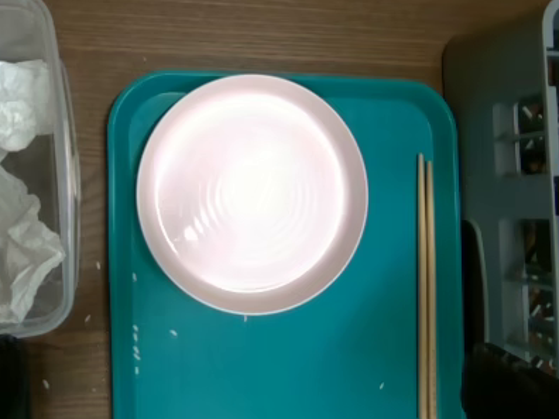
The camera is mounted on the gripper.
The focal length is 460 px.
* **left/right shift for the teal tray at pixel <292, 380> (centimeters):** 4.0 right
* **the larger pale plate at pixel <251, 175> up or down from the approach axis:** down
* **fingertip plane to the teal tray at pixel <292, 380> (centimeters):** 20.7
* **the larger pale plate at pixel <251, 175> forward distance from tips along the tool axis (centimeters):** 27.6
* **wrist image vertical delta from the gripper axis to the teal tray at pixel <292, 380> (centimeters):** 23.3 down
